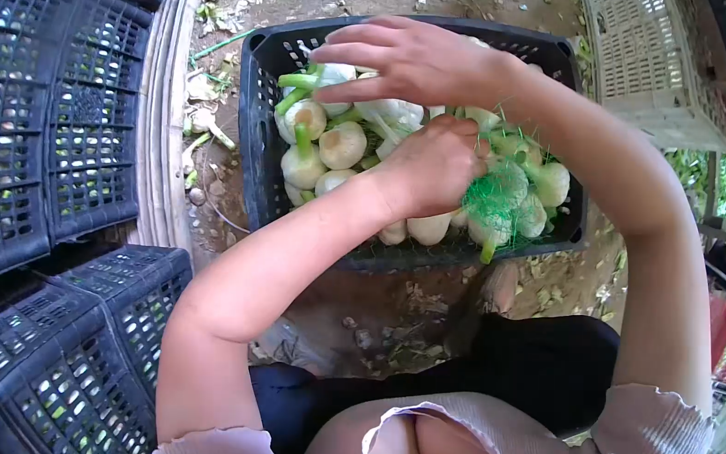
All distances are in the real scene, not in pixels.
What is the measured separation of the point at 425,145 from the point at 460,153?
0.100 feet

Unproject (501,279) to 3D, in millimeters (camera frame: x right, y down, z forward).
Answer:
(278, 106, 521)

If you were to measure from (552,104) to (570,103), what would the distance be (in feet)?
0.052

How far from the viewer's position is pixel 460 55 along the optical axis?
180mm

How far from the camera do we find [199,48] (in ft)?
1.520

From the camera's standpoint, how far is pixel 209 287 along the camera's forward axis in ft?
0.608

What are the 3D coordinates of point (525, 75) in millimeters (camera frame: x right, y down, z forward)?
(116, -108, 159)

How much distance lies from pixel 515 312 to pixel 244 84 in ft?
2.275

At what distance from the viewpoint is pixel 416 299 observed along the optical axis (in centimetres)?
57.8

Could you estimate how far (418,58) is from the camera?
0.188 meters

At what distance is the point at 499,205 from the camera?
0.290 m

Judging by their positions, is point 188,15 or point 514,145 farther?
point 188,15

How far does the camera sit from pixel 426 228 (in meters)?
0.316

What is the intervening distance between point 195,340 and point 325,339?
0.480 m

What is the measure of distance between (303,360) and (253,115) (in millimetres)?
452

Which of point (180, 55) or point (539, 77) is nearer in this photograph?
point (539, 77)

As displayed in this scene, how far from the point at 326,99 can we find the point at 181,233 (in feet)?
1.368

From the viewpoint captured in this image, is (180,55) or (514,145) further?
(180,55)

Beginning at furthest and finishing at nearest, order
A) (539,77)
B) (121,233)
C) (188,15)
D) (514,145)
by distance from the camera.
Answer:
(121,233) > (188,15) > (514,145) > (539,77)

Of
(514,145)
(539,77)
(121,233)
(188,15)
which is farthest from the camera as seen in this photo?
(121,233)

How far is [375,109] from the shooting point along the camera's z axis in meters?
0.265

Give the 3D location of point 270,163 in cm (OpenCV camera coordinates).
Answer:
(-12.1, -8.2, 35.4)

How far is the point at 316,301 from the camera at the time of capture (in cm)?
58.5
